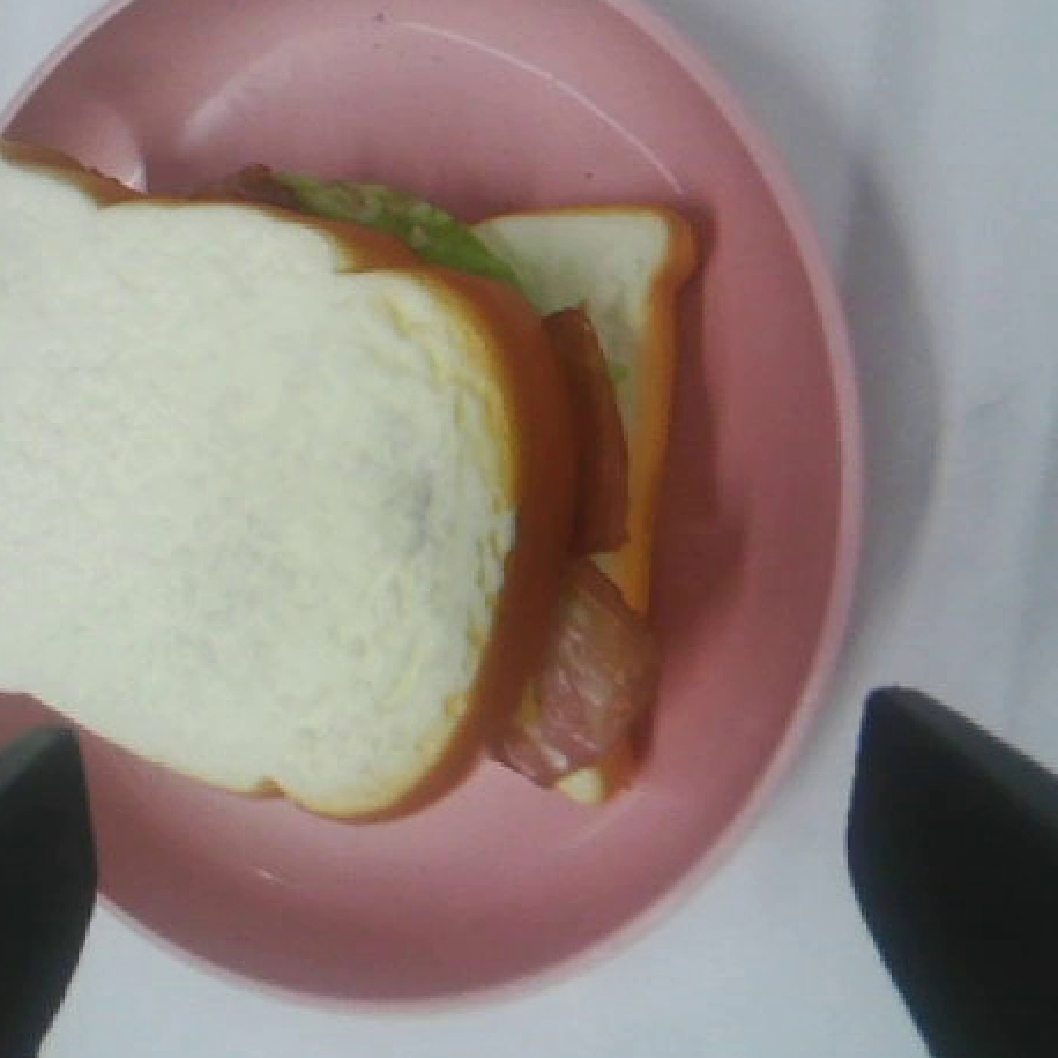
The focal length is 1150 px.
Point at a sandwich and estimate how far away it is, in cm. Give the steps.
Pixel: (229, 474)
Edges: (268, 793), (331, 182)
Span in pixels = sqrt((331 - 268)^2 + (793 - 182)^2) = 614 px
Physical span ≈ 11.0 cm
Depth = focal length * physical span / span in pixels = 1150 * 11.0 / 614 = 20.6 cm
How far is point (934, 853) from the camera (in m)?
0.102
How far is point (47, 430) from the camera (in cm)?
21.4
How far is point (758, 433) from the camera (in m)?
0.203
